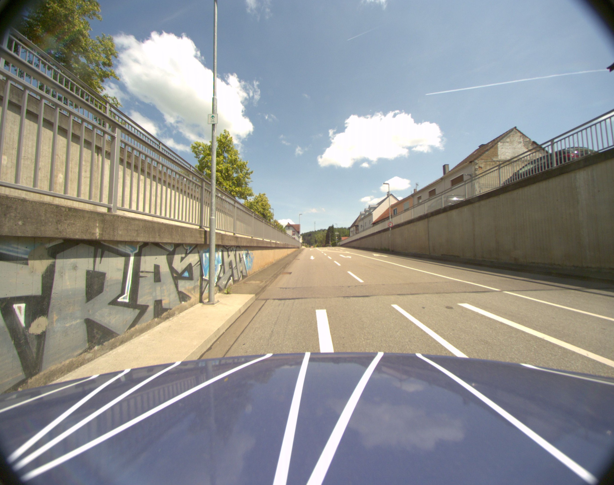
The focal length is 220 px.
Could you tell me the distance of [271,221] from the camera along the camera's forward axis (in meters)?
59.7

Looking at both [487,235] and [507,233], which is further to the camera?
[487,235]

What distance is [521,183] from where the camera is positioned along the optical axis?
10009 millimetres

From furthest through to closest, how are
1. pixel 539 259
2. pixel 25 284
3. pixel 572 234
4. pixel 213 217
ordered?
pixel 539 259 > pixel 572 234 > pixel 213 217 > pixel 25 284

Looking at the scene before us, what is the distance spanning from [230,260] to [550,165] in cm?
1340

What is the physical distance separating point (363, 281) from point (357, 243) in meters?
37.5

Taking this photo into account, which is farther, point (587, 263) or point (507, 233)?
point (507, 233)

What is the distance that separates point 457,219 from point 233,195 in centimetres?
1840

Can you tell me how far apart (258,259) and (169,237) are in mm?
7149

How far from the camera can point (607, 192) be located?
23.6 ft

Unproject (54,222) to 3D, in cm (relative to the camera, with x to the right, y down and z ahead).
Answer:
(-254, -22, 215)

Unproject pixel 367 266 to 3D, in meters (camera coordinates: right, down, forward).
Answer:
(3.77, 1.36, 13.63)

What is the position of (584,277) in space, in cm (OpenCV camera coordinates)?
(904, 108, 707)

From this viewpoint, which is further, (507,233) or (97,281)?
(507,233)

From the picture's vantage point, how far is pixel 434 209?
17.4 m

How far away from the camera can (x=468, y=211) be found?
13.5 meters

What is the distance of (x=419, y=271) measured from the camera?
10980 millimetres

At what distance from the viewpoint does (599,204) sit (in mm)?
7380

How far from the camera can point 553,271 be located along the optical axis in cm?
859

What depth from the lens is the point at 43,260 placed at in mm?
2148

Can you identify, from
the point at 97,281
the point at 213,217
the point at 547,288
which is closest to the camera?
the point at 97,281

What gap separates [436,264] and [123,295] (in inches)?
589

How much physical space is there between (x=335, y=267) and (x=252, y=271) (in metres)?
5.73
